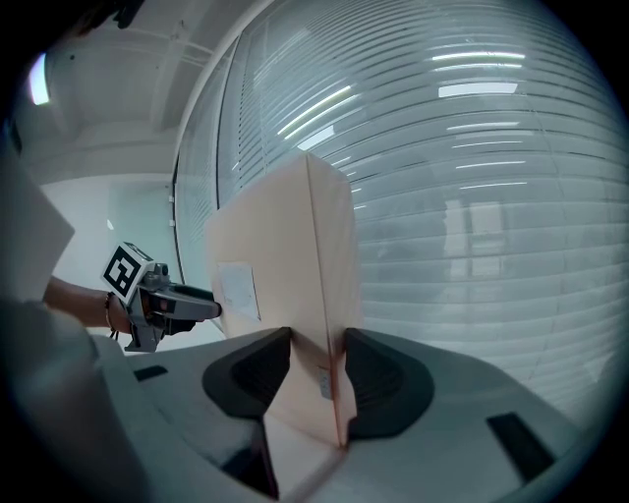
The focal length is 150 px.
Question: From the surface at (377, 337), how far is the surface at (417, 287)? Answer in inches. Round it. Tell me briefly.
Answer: Around 3 inches.

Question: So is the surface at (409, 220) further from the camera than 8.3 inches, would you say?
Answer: No.

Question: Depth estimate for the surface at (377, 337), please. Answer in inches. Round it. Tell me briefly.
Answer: That's 3 inches.

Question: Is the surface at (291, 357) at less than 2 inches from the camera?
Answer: No.

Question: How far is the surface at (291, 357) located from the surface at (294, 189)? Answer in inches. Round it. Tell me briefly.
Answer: approx 5 inches

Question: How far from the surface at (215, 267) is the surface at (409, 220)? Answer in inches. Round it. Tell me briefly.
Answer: It's about 8 inches.

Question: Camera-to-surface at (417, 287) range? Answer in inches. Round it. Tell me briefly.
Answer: Maybe 5 inches.

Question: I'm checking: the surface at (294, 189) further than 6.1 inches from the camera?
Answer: No.

